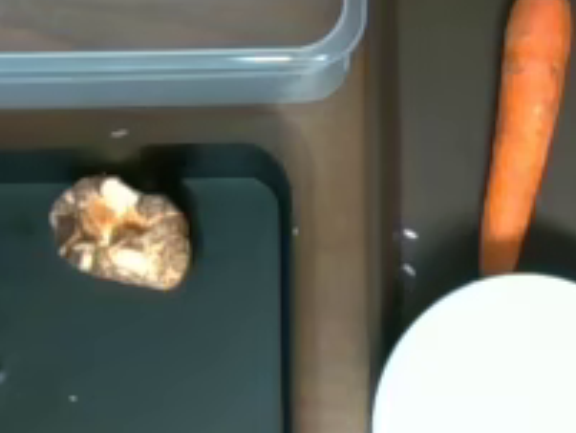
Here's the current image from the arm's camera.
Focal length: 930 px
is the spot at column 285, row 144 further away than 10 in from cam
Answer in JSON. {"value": true}
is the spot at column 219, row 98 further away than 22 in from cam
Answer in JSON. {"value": false}
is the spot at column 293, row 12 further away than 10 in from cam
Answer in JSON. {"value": true}
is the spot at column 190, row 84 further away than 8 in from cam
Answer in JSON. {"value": true}
